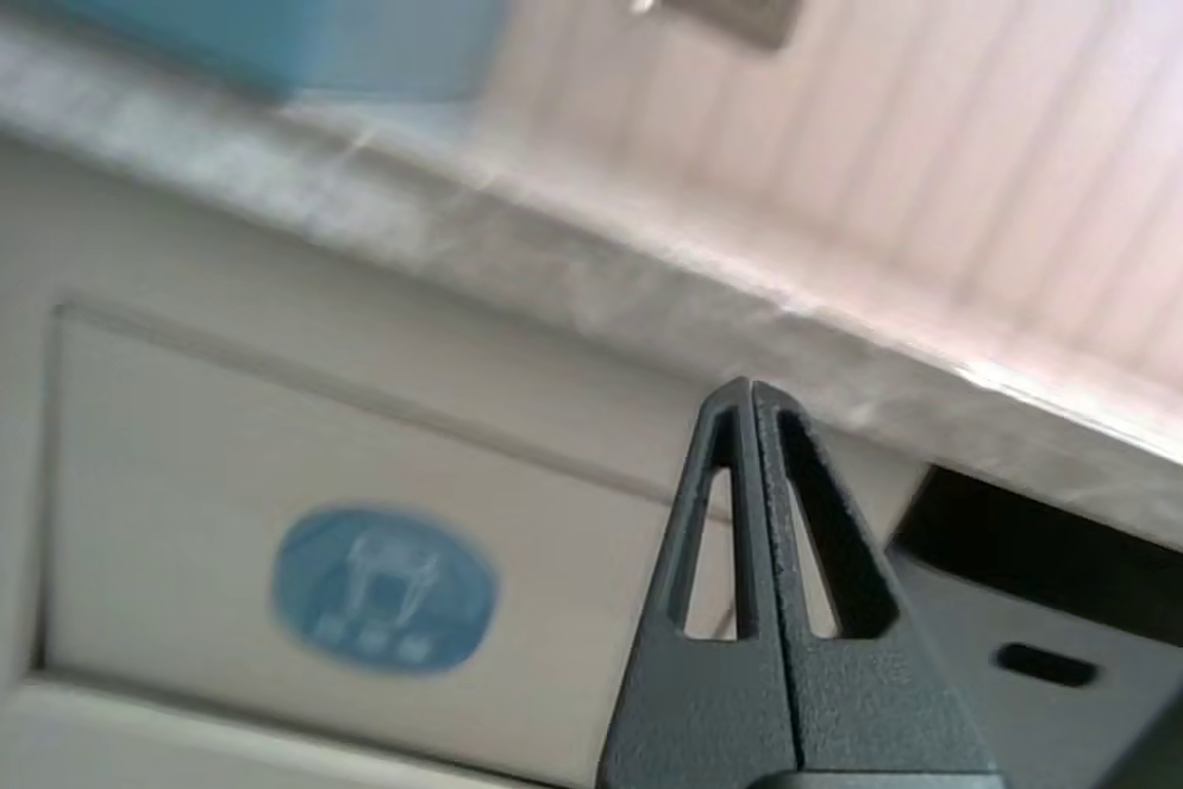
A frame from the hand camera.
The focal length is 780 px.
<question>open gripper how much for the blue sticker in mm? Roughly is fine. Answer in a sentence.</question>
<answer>Width-wise, the blue sticker comes in at 96 mm.</answer>
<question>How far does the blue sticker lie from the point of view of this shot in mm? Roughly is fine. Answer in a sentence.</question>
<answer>From the look of it, the blue sticker is 352 mm from the camera.</answer>
